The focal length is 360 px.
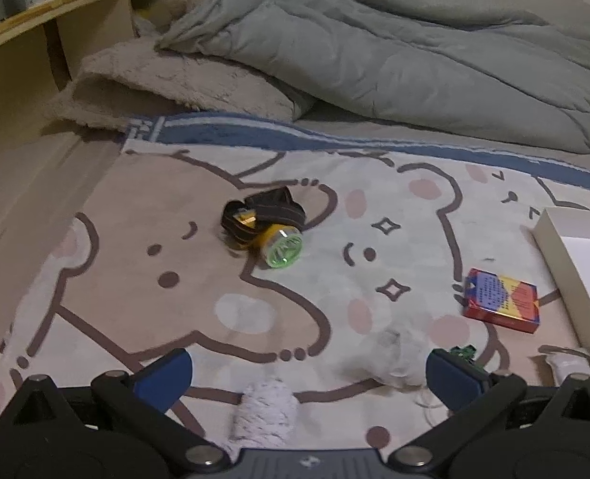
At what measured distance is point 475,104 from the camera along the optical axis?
622 millimetres

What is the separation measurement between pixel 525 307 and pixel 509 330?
33mm

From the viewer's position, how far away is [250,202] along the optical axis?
417mm

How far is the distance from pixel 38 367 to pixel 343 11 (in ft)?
2.710

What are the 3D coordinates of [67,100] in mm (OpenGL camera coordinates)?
(-459, 290, -570)

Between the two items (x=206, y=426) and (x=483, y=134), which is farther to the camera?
(x=483, y=134)

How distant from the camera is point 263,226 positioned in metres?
0.399

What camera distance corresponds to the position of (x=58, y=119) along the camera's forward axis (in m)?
0.664

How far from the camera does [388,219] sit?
45.2cm

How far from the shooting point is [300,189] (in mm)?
495

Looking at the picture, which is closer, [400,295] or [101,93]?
[400,295]

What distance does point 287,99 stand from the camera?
0.644 metres

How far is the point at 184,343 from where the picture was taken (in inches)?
12.59

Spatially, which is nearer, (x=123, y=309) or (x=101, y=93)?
(x=123, y=309)

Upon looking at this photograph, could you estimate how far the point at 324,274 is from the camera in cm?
39.6

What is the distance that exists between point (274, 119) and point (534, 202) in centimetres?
45.9

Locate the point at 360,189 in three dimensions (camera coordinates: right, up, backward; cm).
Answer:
(9.0, 7.0, -48.5)

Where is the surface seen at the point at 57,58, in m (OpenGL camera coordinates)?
(-0.690, 0.544, -0.762)

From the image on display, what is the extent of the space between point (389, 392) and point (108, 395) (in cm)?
26.4

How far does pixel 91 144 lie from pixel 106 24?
1.381 ft

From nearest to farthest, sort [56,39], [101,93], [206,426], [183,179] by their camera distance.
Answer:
[206,426] → [183,179] → [101,93] → [56,39]

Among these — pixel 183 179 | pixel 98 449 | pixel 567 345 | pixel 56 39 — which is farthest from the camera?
pixel 56 39

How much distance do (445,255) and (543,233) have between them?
0.161m
